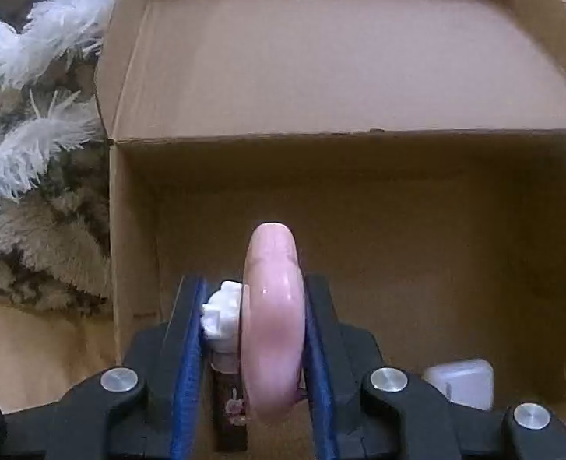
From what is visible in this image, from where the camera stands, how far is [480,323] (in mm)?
314

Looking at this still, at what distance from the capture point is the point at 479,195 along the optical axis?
0.325 meters

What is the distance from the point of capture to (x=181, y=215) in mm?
302

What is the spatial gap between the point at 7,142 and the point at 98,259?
0.100m

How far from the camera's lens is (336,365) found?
9.0cm

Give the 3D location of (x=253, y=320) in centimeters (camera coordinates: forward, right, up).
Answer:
(9.8, -0.6, -1.9)

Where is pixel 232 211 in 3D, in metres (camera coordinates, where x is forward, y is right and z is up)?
(0.307, -0.032, 0.012)

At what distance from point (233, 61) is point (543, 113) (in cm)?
17.8

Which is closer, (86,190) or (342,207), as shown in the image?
(86,190)

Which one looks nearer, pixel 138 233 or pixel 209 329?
pixel 209 329

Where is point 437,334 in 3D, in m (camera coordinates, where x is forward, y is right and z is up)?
(0.310, 0.104, -0.073)

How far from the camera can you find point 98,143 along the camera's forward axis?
0.903 feet

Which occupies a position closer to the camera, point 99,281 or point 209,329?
point 209,329

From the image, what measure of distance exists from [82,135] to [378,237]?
0.200 meters

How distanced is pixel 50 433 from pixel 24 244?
0.775 ft

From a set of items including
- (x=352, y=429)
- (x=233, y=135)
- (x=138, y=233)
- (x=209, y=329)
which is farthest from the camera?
(x=138, y=233)

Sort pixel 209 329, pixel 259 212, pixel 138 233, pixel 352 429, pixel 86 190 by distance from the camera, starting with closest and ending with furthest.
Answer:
pixel 352 429 → pixel 209 329 → pixel 138 233 → pixel 86 190 → pixel 259 212

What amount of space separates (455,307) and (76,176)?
0.859 feet

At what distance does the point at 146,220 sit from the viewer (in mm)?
265

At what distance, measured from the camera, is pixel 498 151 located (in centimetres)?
25.2

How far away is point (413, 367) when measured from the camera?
12.02 inches

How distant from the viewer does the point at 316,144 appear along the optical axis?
22.2 cm

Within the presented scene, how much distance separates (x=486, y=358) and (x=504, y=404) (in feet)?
0.126
